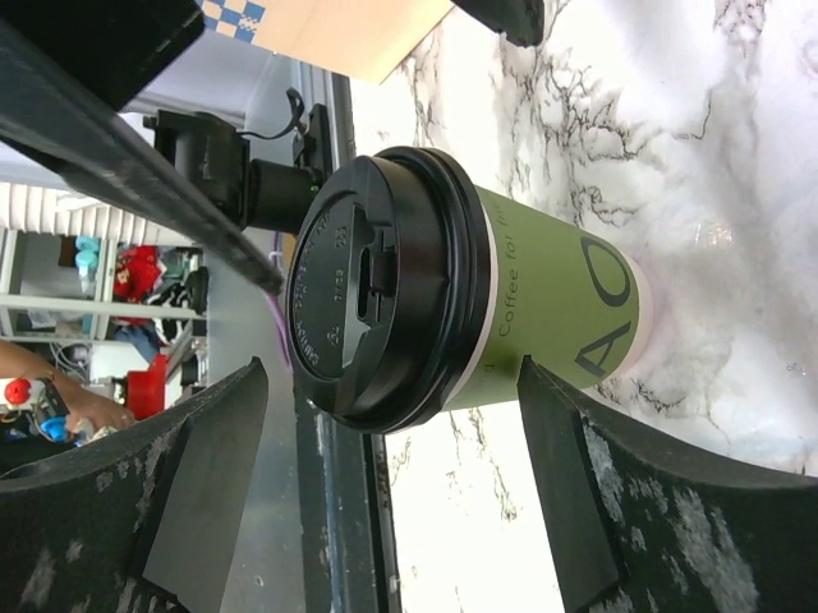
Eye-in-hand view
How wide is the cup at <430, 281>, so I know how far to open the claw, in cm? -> 7.7 cm
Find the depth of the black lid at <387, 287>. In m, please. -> 0.124 m
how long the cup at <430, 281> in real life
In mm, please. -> 117 mm
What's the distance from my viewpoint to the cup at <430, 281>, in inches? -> 4.9 in
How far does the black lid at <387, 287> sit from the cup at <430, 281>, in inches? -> 0.4 in
